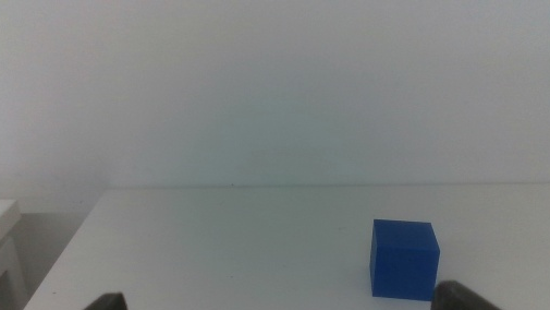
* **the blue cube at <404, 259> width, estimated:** 5 cm
